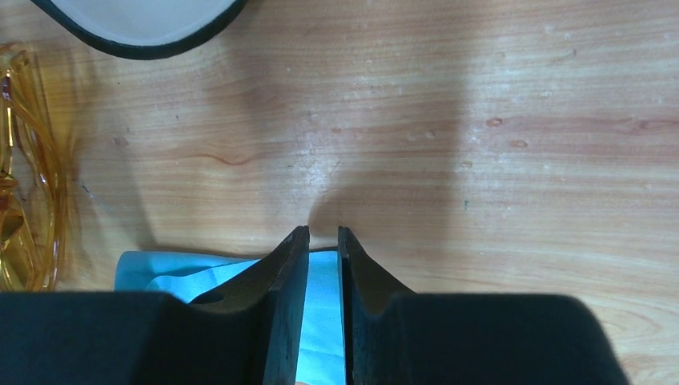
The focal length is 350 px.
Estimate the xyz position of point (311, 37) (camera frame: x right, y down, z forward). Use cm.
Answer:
(-0.9, -5.5, 12.3)

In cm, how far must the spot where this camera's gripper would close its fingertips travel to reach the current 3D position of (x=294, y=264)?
4.4

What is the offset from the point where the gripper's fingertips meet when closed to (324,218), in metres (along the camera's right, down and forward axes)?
(0.001, -0.007, 0.002)

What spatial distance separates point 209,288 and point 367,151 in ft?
0.361

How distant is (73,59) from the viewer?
152 millimetres

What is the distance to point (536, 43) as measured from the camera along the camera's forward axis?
0.107 meters

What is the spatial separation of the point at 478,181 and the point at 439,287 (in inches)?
2.03

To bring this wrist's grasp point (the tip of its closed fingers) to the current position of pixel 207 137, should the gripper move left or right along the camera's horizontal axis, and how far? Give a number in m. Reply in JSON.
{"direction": "left", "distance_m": 0.050}

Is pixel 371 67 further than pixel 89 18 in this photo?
Yes

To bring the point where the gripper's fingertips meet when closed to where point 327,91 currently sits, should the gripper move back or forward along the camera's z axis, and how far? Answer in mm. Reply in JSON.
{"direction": "back", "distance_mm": 20}

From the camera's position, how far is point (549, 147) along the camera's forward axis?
117mm

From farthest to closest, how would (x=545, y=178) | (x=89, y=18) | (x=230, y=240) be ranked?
(x=230, y=240) > (x=545, y=178) > (x=89, y=18)

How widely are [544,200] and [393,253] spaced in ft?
0.201

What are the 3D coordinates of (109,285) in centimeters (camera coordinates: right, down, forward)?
(-13.9, 5.8, 20.9)

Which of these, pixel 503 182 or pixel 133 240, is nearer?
pixel 503 182

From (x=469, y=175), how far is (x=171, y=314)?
11.4 cm

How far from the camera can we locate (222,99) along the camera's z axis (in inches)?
5.55

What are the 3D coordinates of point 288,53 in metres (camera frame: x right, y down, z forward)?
(-0.018, -0.051, 0.127)

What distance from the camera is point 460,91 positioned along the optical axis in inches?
4.63

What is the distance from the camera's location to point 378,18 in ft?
0.377

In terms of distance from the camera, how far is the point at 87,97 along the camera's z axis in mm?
158

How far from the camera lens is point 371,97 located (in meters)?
0.126

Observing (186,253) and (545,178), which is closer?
(545,178)

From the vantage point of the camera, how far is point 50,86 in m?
0.160

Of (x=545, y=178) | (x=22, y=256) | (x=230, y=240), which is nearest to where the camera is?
(x=545, y=178)

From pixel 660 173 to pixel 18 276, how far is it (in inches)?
12.02

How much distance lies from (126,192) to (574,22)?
0.656 feet
